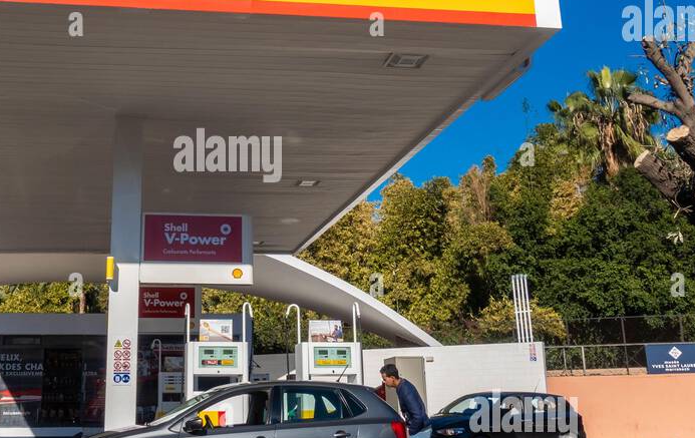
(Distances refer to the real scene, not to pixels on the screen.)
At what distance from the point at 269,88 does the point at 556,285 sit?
30.4m

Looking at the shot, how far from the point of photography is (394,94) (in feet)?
40.1

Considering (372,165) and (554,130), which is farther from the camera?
(554,130)

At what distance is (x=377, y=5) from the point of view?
9.47 metres

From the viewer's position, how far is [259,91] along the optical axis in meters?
11.9

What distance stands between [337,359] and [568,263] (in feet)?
88.4

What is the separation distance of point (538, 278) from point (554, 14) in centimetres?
3192

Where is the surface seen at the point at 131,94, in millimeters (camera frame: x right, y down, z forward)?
(-3150, -1825, 11718)

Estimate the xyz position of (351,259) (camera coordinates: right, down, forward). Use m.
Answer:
(0.15, 2.05, 42.62)

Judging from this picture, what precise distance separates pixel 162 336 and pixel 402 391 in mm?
10969

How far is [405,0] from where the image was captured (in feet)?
31.3

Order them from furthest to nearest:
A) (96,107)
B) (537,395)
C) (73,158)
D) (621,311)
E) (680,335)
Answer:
(621,311) > (680,335) > (537,395) > (73,158) > (96,107)

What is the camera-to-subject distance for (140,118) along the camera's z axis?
12.9m

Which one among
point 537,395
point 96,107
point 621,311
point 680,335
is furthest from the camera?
point 621,311

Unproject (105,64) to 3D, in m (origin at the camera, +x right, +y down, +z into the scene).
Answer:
(-3.16, -2.03, 10.43)

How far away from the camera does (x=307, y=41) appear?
10071mm

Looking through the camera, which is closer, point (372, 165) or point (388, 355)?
point (372, 165)

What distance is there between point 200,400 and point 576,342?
2550 centimetres

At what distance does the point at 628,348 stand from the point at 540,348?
11.0ft

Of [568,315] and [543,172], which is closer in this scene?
[568,315]

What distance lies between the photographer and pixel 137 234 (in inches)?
500

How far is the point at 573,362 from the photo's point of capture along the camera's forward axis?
26.9 m

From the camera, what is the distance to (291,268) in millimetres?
25896
